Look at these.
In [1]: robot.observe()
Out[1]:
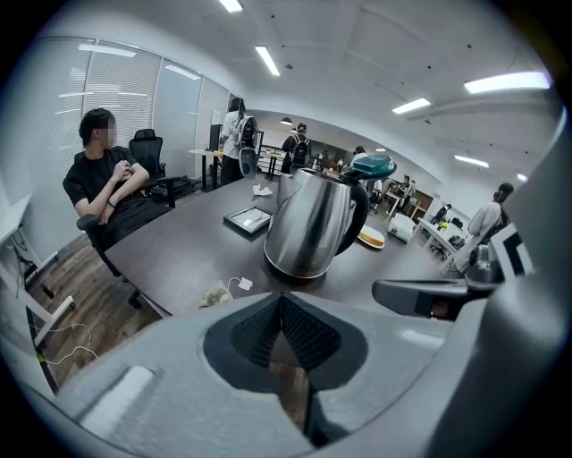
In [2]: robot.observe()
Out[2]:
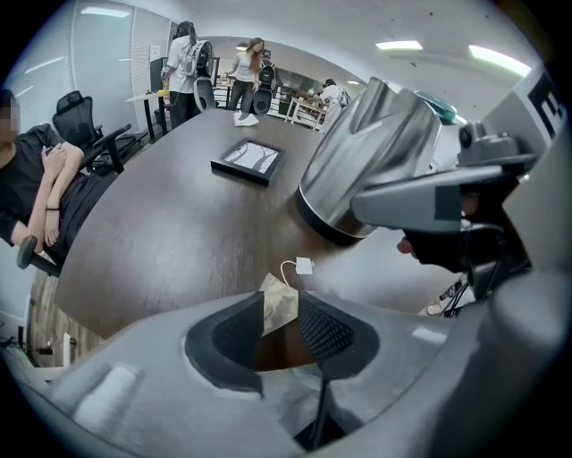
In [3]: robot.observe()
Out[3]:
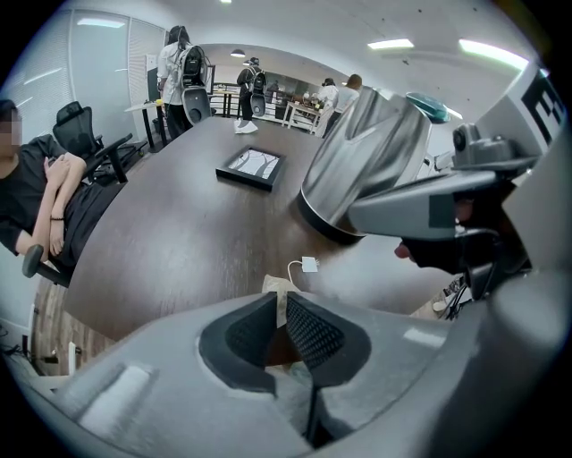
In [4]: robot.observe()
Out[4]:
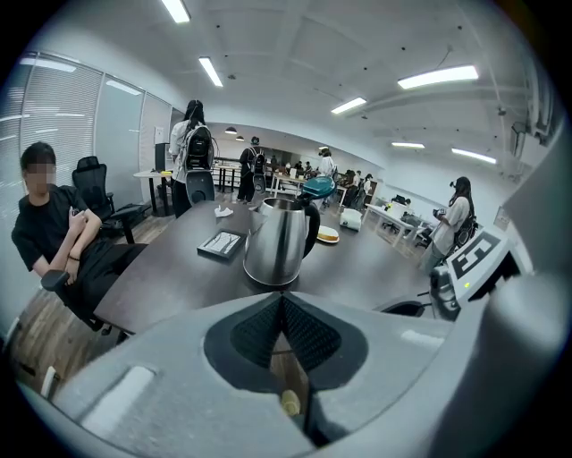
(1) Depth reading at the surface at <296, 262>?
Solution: 32.2 centimeters
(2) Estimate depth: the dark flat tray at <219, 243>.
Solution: 43.4 centimeters
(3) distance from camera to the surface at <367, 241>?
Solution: 72.3 centimeters
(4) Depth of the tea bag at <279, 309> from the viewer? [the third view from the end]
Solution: 14.3 centimeters
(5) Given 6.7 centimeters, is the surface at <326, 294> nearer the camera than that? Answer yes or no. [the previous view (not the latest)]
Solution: no
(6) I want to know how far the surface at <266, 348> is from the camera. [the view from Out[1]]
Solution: 8.6 centimeters
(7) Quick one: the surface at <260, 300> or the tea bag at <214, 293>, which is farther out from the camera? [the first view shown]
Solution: the tea bag at <214, 293>
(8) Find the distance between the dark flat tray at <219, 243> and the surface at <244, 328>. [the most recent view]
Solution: 42.2 centimeters
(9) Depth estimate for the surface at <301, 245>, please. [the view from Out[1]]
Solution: 25.2 centimeters
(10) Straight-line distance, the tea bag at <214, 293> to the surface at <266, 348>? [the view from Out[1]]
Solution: 18.0 centimeters
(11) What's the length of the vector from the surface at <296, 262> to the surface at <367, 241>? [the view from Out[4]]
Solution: 60.7 centimeters
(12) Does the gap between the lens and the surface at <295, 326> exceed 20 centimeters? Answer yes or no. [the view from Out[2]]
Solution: no
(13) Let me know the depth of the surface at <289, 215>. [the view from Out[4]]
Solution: 27.5 centimeters
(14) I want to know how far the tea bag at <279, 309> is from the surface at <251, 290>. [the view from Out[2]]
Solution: 4.0 centimeters
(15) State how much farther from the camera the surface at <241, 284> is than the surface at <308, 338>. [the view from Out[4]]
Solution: 24.5 centimeters
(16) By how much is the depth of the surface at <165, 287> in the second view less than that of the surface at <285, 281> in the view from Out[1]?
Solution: 17.9 centimeters
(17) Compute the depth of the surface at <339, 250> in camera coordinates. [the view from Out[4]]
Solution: 56.9 centimeters
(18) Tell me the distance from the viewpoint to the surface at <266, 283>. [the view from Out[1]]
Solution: 27.5 centimeters
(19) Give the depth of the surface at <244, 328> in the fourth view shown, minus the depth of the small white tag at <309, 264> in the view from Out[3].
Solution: -11.4 centimeters
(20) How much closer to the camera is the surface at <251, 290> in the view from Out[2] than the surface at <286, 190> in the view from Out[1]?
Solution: 10.8 centimeters
